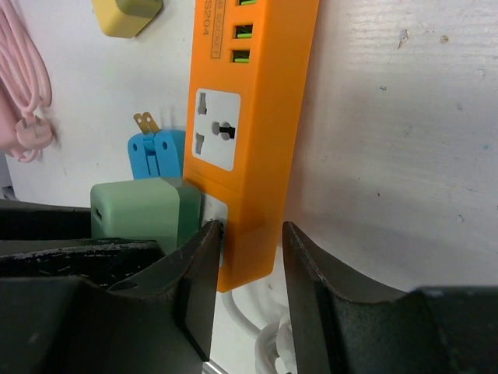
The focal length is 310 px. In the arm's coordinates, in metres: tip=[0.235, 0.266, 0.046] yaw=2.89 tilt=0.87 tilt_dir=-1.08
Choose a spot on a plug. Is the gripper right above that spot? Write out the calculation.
Plug: pixel (144, 214)
Where the gripper would land: (252, 228)
Gap right in the image ≈ -0.025 m
Gap up in the image ≈ 0.013 m
Image right, in the arm's axes = (cos(yaw), sin(yaw)) = (cos(2.89), sin(2.89)) = (-0.969, 0.249)
Image up, in the arm's axes = (-sin(yaw), cos(yaw)) = (-0.249, -0.969)
Move = gap right · image right + gap up · image up = -0.025 · (-0.969, 0.249) + 0.013 · (-0.249, -0.969) = (0.021, -0.019) m
Goal = tip + move = (0.235, 0.266) + (0.021, -0.019) = (0.256, 0.247) m
Distance to move = √(0.021² + (-0.019)²) = 0.028 m
Lined up (within 0.02 m)? 0.028 ≥ 0.02, so no
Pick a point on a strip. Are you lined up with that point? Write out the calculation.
Strip: pixel (245, 117)
Where the gripper would land: (252, 228)
Gap right in the image ≈ 0.005 m (measured in the arm's xy plane; from this camera angle, the point appears left of the landing spot)
Gap up in the image ≈ 0.053 m
Image right, in the arm's axes = (cos(yaw), sin(yaw)) = (cos(2.89), sin(2.89)) = (-0.969, 0.249)
Image up, in the arm's axes = (-sin(yaw), cos(yaw)) = (-0.249, -0.969)
Move = gap right · image right + gap up · image up = 0.005 · (-0.969, 0.249) + 0.053 · (-0.249, -0.969) = (-0.018, -0.050) m
Goal = tip + move = (0.235, 0.266) + (-0.018, -0.050) = (0.217, 0.216) m
Distance to move = √((-0.018)² + (-0.050)²) = 0.053 m
Lined up (within 0.02 m)? 0.053 ≥ 0.02, so no
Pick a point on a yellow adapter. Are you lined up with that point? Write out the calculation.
Yellow adapter: pixel (125, 15)
Where the gripper would land: (252, 228)
Gap right in the image ≈ -0.115 m
Gap up in the image ≈ 0.114 m
Image right, in the arm's axes = (cos(yaw), sin(yaw)) = (cos(2.89), sin(2.89)) = (-0.969, 0.249)
Image up, in the arm's axes = (-sin(yaw), cos(yaw)) = (-0.249, -0.969)
Move = gap right · image right + gap up · image up = -0.115 · (-0.969, 0.249) + 0.114 · (-0.249, -0.969) = (0.083, -0.139) m
Goal = tip + move = (0.235, 0.266) + (0.083, -0.139) = (0.318, 0.127) m
Distance to move = √(0.083² + (-0.139)²) = 0.162 m
Lined up (within 0.02 m)? 0.162 ≥ 0.02, so no
